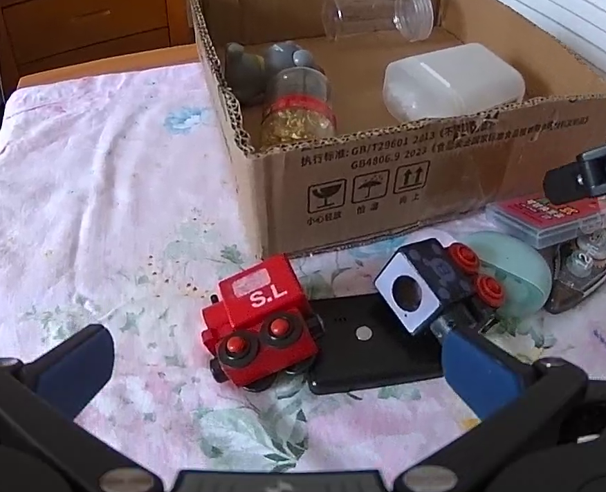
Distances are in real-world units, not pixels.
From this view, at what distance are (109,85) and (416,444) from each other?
0.37 meters

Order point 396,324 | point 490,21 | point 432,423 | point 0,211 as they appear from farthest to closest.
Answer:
point 490,21 → point 0,211 → point 396,324 → point 432,423

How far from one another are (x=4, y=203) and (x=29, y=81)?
7.17 inches

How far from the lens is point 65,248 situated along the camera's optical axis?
0.29m

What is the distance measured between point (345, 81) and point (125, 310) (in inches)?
9.57

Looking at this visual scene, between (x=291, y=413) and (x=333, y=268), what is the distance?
0.289 ft

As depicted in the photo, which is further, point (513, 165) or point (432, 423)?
point (513, 165)

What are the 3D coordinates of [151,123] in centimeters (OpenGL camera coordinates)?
(-11.6, 9.3, -37.5)

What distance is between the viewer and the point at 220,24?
415 millimetres

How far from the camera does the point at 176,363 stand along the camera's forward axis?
242mm

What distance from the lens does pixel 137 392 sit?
0.758 ft

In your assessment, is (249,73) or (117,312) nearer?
(117,312)

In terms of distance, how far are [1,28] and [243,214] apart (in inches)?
38.92

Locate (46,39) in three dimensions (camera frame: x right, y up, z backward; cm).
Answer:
(-57.3, 45.5, -98.6)

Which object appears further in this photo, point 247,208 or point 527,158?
point 527,158

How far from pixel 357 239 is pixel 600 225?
15.7cm

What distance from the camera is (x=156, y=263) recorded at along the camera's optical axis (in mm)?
285

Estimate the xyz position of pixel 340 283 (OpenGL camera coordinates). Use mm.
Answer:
(20, -20, -276)

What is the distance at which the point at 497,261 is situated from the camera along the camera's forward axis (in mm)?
262

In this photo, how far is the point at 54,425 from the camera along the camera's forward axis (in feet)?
0.23

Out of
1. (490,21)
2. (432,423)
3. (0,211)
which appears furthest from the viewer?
(490,21)

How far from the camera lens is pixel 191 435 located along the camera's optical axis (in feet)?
0.72

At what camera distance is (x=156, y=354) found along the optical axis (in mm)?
245
